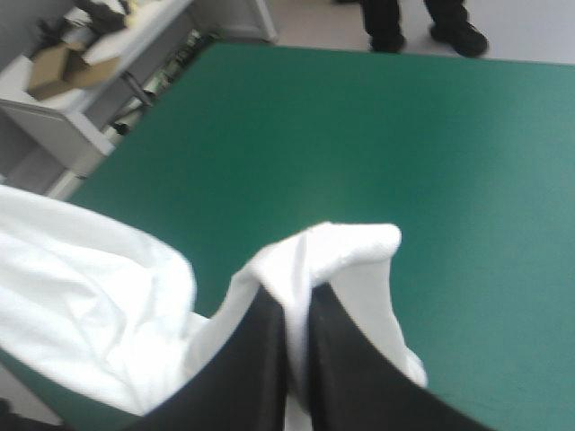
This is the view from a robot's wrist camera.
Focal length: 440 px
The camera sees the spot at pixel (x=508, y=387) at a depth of 44.4 centimetres.
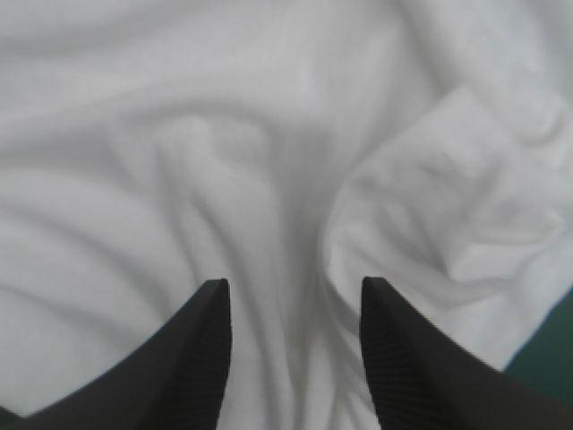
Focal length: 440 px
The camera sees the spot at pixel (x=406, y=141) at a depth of 16.1 centimetres.
